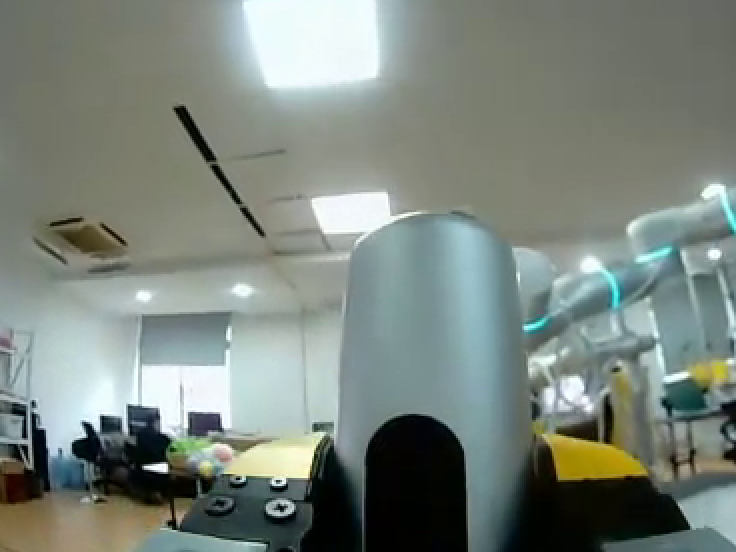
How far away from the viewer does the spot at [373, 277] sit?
4.1 inches.
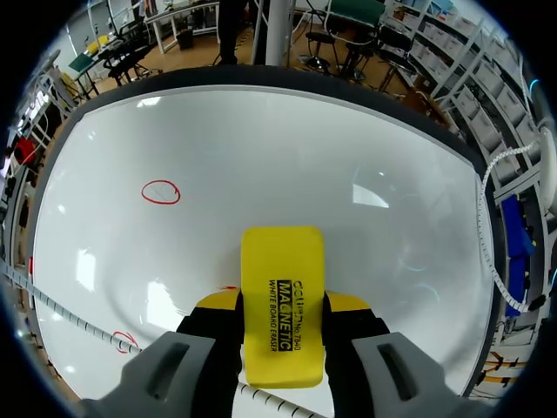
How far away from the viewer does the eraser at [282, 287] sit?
3.6 inches.
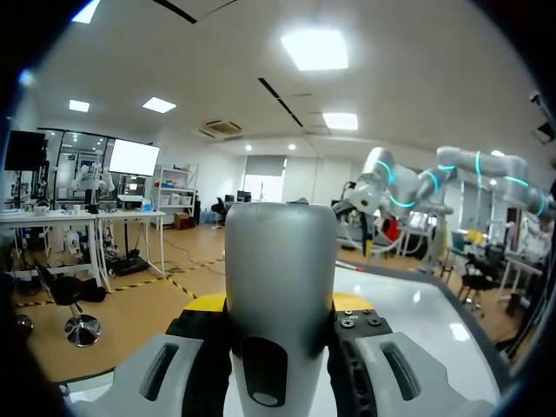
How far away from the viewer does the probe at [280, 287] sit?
2.6 inches.
